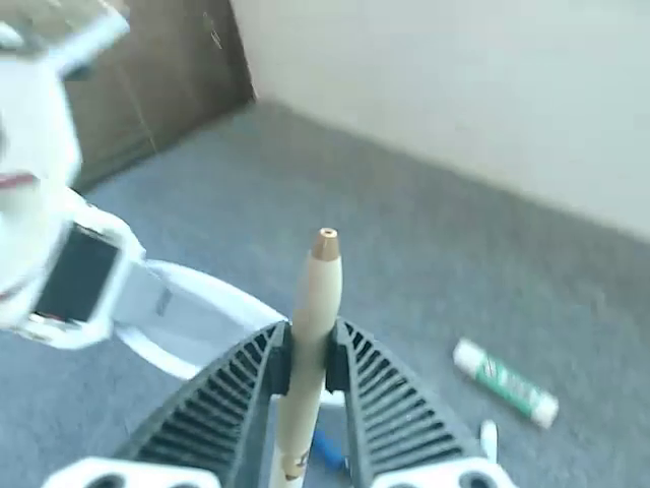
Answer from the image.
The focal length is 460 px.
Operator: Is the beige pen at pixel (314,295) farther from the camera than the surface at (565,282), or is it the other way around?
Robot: The surface at (565,282)
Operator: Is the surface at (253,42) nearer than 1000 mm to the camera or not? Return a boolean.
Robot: True
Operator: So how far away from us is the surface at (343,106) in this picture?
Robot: Approx. 678 mm
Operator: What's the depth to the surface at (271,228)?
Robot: Approx. 543 mm
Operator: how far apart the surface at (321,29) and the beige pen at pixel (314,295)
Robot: Approx. 593 mm
